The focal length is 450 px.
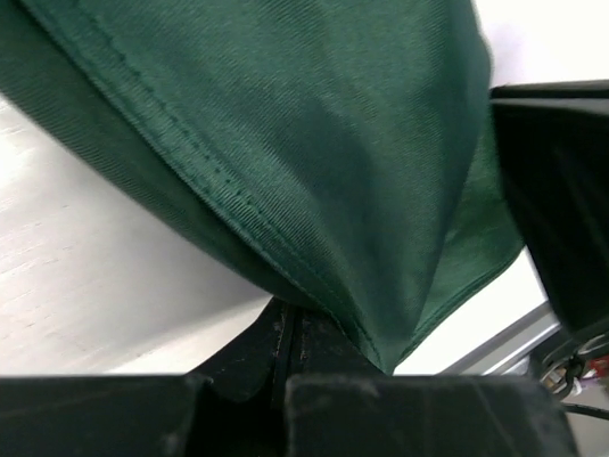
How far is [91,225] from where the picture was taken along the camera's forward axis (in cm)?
11.2

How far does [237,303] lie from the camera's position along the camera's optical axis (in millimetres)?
147

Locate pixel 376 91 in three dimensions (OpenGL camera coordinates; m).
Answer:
(0.020, 0.038, -0.125)

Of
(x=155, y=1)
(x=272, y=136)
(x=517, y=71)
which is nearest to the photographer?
(x=155, y=1)

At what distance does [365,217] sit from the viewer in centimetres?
13.8

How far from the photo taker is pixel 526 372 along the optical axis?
0.31m

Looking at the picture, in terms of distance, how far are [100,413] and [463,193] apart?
5.58 inches

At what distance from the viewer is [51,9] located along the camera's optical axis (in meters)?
0.08

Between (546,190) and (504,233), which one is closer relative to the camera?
(546,190)

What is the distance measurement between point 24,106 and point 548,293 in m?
0.14

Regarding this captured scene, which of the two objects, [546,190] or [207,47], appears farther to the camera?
[546,190]

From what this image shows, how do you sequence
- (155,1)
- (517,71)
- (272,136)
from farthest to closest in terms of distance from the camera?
1. (517,71)
2. (272,136)
3. (155,1)

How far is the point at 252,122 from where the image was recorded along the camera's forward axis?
111 millimetres

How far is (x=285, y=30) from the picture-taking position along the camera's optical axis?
106mm

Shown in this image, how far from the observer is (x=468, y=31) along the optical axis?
13.0 centimetres

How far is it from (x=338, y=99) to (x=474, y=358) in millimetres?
201

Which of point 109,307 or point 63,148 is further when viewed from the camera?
point 109,307

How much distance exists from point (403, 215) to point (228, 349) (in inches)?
3.06

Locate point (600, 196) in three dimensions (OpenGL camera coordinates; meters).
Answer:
(0.072, 0.008, -0.106)

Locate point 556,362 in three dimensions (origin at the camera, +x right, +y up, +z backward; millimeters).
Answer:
(182, -97, -311)

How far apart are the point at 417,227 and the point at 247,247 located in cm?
6.4

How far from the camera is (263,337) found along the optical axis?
9.8 cm

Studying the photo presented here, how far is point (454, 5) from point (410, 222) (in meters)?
0.07
